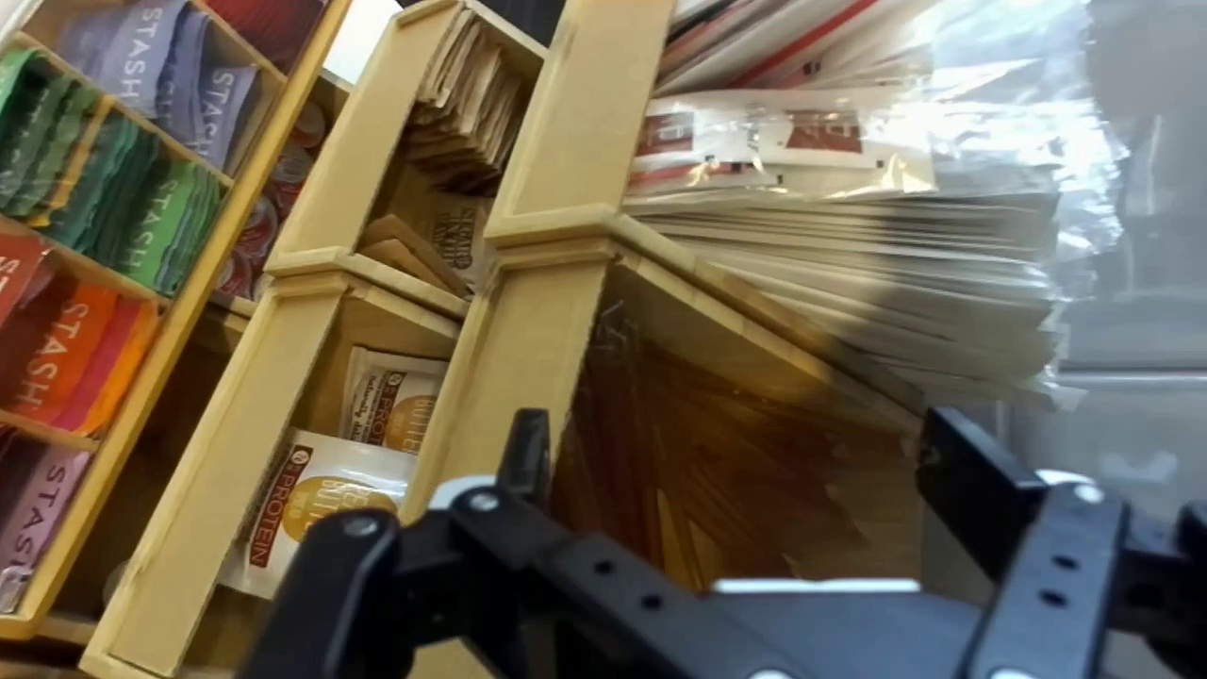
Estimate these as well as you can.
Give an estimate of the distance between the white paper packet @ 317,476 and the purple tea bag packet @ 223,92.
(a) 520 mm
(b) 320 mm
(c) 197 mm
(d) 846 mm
(c) 197 mm
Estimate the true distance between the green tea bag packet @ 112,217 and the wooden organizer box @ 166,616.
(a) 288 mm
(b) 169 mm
(b) 169 mm
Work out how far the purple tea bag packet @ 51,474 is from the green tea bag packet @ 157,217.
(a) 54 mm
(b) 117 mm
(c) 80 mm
(b) 117 mm
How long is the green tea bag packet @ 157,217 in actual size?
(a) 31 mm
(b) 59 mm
(b) 59 mm
